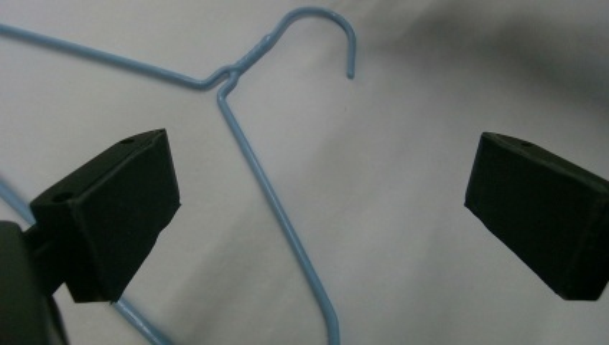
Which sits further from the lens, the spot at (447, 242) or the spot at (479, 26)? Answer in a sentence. Between the spot at (479, 26) and the spot at (447, 242), the more distant from the lens is the spot at (479, 26).
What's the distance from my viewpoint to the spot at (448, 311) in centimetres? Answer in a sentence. The spot at (448, 311) appears at a camera distance of 14.0 cm.
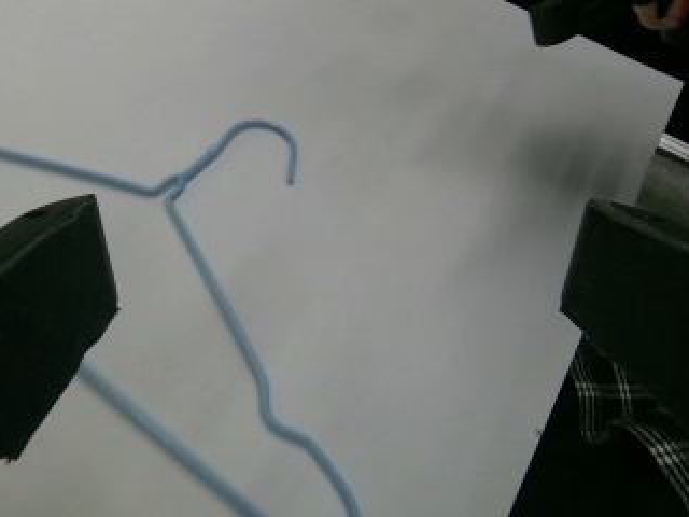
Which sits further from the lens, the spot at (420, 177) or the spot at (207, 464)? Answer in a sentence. Between the spot at (207, 464) and the spot at (420, 177), the more distant from the lens is the spot at (420, 177).
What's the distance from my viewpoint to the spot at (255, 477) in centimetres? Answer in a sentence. The spot at (255, 477) appears at a camera distance of 20.5 cm.
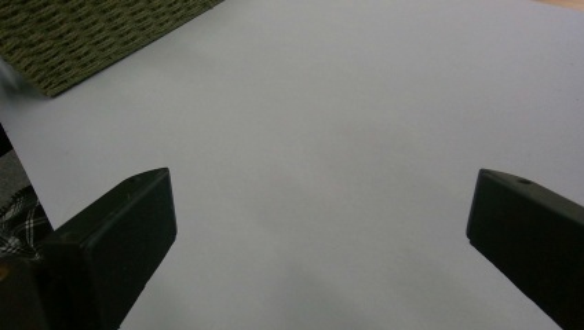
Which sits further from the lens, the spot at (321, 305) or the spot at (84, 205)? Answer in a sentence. Between the spot at (84, 205) and the spot at (321, 305), the more distant from the lens is the spot at (84, 205).
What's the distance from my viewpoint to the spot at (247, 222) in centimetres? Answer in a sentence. The spot at (247, 222) appears at a camera distance of 22.4 cm.
